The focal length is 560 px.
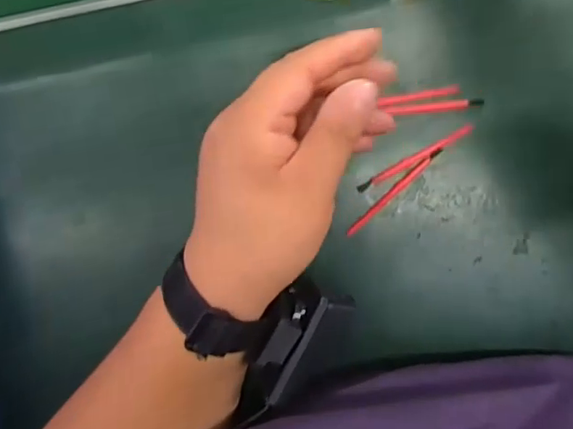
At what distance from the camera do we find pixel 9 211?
0.403 m

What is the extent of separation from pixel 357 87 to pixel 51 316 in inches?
11.81

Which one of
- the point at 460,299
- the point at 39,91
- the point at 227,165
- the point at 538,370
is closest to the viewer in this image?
the point at 227,165

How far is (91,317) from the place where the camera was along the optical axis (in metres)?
0.456

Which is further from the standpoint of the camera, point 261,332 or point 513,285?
point 513,285

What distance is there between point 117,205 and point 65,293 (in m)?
0.087

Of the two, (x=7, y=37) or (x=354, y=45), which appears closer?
(x=354, y=45)

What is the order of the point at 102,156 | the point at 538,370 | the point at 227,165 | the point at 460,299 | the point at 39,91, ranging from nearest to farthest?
1. the point at 227,165
2. the point at 538,370
3. the point at 460,299
4. the point at 39,91
5. the point at 102,156

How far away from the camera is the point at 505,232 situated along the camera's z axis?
14.33 inches

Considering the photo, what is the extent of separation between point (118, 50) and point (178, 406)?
0.971 ft

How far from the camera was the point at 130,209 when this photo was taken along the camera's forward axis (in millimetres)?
490

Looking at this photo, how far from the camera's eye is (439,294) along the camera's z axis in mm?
365

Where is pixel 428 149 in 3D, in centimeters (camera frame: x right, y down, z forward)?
(9.1, -4.2, 36.0)

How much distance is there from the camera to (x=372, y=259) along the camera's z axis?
0.365 metres

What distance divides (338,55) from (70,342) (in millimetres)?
312

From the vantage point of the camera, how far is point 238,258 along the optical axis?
0.881 feet

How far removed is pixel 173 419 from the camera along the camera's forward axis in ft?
1.031

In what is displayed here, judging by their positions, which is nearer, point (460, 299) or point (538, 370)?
point (538, 370)

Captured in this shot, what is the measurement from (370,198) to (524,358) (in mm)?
140

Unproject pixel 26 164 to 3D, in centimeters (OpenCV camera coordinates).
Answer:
(-19.3, -3.7, 41.3)

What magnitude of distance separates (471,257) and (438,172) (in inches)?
2.35

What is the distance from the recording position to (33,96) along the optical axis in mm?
413

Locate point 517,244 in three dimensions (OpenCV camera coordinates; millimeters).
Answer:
(150, 19, 364)
